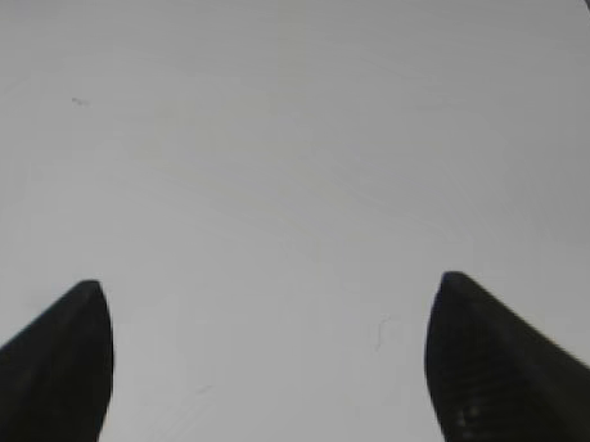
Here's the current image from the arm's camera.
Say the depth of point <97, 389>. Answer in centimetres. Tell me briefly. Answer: 11.0 centimeters from the camera.
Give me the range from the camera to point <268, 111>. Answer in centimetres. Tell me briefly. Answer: About 43.9 centimeters.
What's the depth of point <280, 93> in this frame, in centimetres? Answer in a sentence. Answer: It's 45.1 centimeters away.
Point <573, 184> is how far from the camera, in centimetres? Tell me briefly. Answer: Roughly 42.2 centimeters.
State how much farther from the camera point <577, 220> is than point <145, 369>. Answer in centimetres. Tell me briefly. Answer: Roughly 8.1 centimeters.
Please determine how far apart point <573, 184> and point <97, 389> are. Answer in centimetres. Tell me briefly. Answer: About 38.4 centimeters apart.
